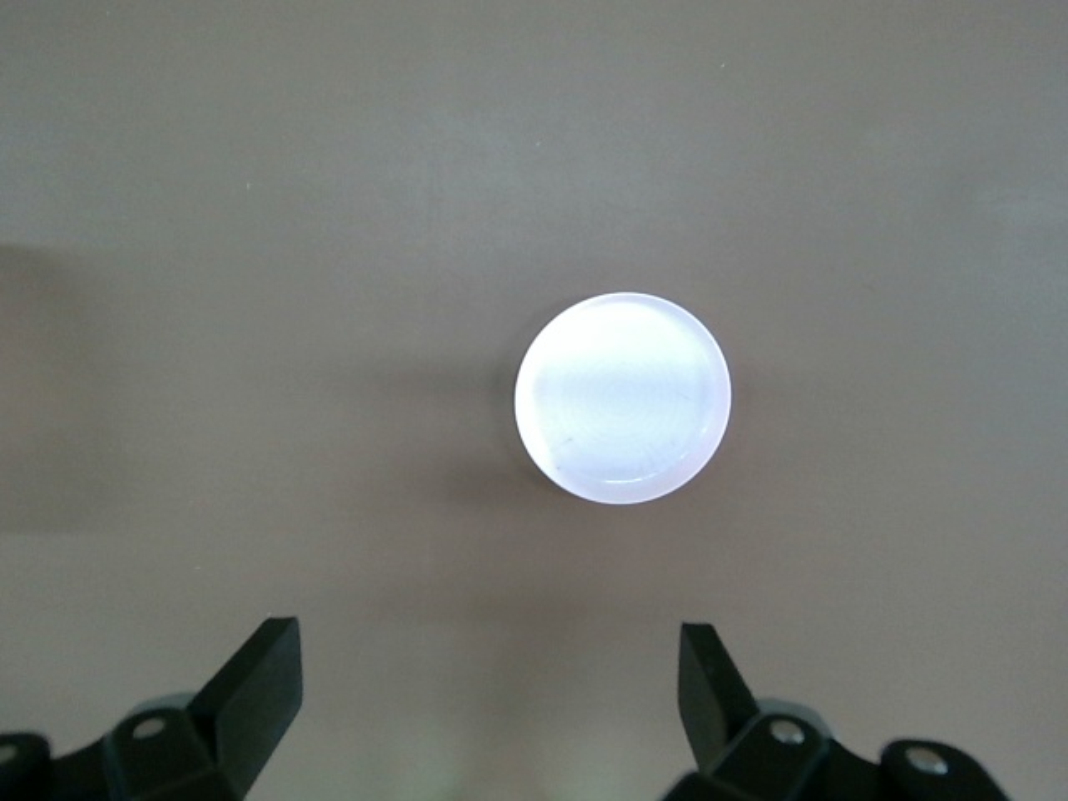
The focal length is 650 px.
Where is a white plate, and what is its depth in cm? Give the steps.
Pixel: (624, 379)
Opposite edges: (516, 397), (730, 397)
Apparent span = 730 - 516 = 214 px
Real span ≈ 18.5 cm
Depth = focal length × real span / apparent span = 650 × 18.5 / 214 = 56.2 cm
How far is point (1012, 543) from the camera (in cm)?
60.2
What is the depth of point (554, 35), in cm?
51.3
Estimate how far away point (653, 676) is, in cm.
62.6
